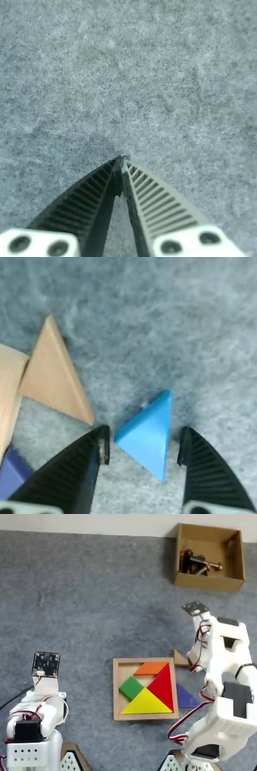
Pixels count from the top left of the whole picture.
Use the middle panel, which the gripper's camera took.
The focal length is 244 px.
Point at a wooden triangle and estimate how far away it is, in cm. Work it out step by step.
Position in the image: (55, 379)
Edge pixels: (20, 390), (74, 368)
Apparent size = sqrt((74 - 20)^2 + (390 - 368)^2) = 58 px
Physical size ≈ 2.4 cm
Depth = focal length * physical size / apparent size = 244 * 2.4 / 58 = 10.1 cm
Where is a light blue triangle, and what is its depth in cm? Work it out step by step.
Position in the image: (148, 433)
Edge pixels: (117, 430), (170, 436)
Apparent size = sqrt((170 - 117)^2 + (436 - 430)^2) = 53 px
Physical size ≈ 2.5 cm
Depth = focal length * physical size / apparent size = 244 * 2.5 / 53 = 11.5 cm
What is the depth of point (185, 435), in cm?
11.0
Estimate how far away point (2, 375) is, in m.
0.100
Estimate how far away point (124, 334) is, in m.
0.098
